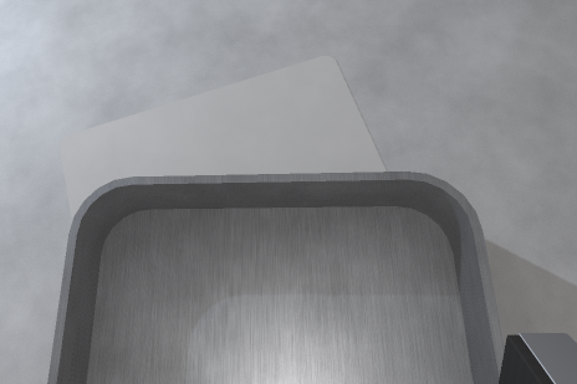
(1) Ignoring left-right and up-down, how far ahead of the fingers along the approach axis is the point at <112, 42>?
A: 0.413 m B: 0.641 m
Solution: A
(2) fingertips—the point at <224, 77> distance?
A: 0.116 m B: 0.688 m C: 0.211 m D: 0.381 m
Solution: D
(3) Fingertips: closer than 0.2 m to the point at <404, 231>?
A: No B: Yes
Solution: A
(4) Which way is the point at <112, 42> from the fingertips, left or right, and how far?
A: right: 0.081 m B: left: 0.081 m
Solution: B
